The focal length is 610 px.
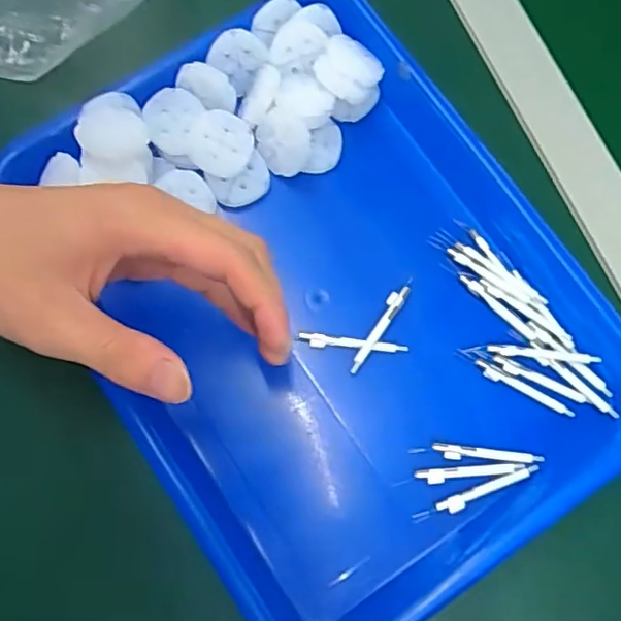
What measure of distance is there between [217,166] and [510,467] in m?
0.236

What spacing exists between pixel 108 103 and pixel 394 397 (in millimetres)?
229

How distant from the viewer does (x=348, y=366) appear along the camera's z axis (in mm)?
340

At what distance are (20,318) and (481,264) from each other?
0.245 m

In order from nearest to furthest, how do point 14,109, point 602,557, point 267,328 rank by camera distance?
point 267,328 < point 602,557 < point 14,109

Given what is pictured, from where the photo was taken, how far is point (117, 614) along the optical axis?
0.321 meters

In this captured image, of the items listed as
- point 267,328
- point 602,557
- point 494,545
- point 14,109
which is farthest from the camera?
point 14,109

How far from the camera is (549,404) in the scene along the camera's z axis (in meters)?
0.337

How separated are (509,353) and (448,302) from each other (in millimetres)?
44

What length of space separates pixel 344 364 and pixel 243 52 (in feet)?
0.638

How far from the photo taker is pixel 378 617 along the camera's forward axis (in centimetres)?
29.6

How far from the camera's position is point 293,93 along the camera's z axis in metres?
0.358

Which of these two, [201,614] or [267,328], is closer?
[267,328]

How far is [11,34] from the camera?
0.400 meters

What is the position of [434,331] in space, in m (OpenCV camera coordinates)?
(0.071, 0.012, 0.344)

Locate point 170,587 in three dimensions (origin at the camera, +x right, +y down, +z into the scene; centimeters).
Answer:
(-7.8, 15.4, 32.9)

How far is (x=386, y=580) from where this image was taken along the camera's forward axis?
1.007 ft

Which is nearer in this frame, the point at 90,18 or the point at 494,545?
the point at 494,545

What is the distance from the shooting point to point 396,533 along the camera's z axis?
1.043ft

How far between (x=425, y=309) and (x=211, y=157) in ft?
0.495

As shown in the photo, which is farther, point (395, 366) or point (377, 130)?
point (377, 130)

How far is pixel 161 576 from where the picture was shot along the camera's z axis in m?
0.331

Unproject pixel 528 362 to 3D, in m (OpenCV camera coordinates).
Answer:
(0.123, 0.029, 0.340)
